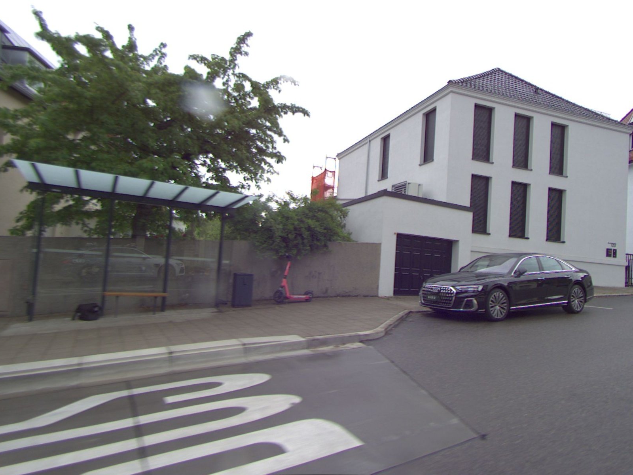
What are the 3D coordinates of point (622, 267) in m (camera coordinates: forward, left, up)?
(22.03, -17.53, -1.65)

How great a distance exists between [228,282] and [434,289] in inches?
203

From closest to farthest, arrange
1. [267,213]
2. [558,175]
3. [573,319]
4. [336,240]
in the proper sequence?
[573,319] < [267,213] < [336,240] < [558,175]

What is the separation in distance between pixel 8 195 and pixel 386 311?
1348 cm

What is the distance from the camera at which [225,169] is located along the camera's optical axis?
1169 cm

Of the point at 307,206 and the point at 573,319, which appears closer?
the point at 573,319

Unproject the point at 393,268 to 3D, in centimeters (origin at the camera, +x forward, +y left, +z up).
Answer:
(1291, -257, -101)

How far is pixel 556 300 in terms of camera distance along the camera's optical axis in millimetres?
9635

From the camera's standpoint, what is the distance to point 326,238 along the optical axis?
1149 centimetres

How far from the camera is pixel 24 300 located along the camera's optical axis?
7.44 m

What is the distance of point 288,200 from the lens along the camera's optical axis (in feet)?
41.8

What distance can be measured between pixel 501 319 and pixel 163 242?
312 inches

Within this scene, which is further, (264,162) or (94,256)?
(264,162)

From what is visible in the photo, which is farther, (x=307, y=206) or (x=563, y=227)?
(x=563, y=227)

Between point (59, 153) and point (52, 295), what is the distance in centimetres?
290

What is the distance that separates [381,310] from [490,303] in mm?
2408

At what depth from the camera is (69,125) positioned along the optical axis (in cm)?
905

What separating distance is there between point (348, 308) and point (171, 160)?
5.66 m

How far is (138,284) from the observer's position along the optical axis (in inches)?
357

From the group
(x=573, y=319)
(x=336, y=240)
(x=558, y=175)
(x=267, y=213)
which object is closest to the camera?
(x=573, y=319)

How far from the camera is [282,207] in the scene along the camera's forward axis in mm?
11223

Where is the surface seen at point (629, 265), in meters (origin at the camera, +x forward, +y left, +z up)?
(25.30, -20.55, -1.78)

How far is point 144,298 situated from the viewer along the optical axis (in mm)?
9159
